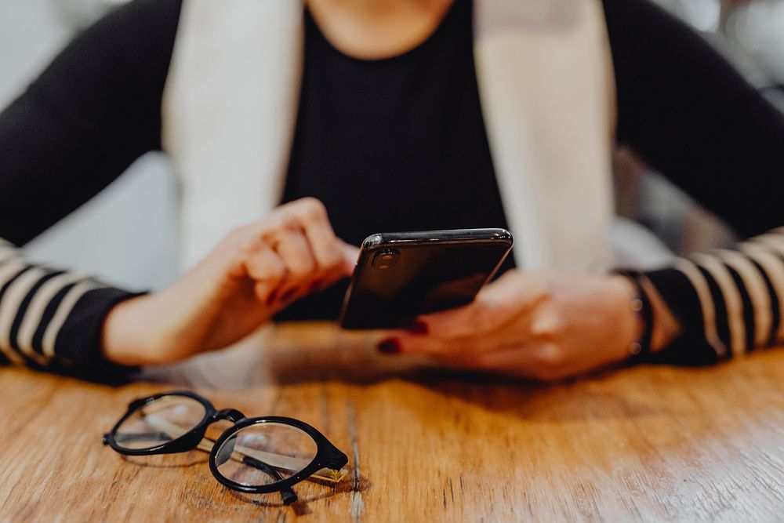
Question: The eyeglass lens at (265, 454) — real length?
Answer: 2.0in

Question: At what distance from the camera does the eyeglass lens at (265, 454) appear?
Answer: 16.2in

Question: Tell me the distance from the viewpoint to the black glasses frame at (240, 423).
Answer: 16.6in

